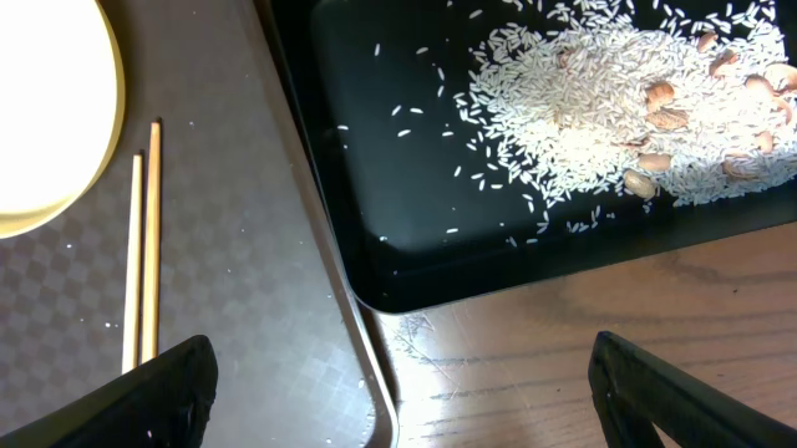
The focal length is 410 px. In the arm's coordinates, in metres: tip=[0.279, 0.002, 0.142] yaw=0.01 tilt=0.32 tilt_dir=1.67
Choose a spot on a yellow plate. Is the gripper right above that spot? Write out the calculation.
Yellow plate: at (62, 76)
Going straight down, the gripper lands at: (403, 253)
Error right in the picture ≈ -0.201 m
Error up in the picture ≈ 0.103 m
Picture right, in the arm's axes = (cos(yaw), sin(yaw)) = (cos(0.01), sin(0.01)) = (1.000, 0.010)
Picture up, in the arm's axes = (-sin(yaw), cos(yaw)) = (-0.010, 1.000)
Move = error right · picture right + error up · picture up = -0.201 · (1.000, 0.010) + 0.103 · (-0.010, 1.000) = (-0.202, 0.101) m
New position = tip + move = (0.279, 0.002) + (-0.202, 0.101) = (0.077, 0.103) m
Distance to move = √((-0.202)² + 0.101²) = 0.226 m
Lined up (within 0.02 m)? 0.226 ≥ 0.02, so no
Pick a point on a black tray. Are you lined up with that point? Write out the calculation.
Black tray: at (394, 194)
Going straight down, the gripper lands at: (403, 253)
Error right in the picture ≈ -0.006 m
Error up in the picture ≈ 0.035 m
Picture right, in the arm's axes = (cos(yaw), sin(yaw)) = (cos(0.01), sin(0.01)) = (1.000, 0.010)
Picture up, in the arm's axes = (-sin(yaw), cos(yaw)) = (-0.010, 1.000)
Move = error right · picture right + error up · picture up = -0.006 · (1.000, 0.010) + 0.035 · (-0.010, 1.000) = (-0.006, 0.035) m
New position = tip + move = (0.279, 0.002) + (-0.006, 0.035) = (0.273, 0.037) m
Distance to move = √((-0.006)² + 0.035²) = 0.036 m
Lined up (within 0.02 m)? 0.036 ≥ 0.02, so no
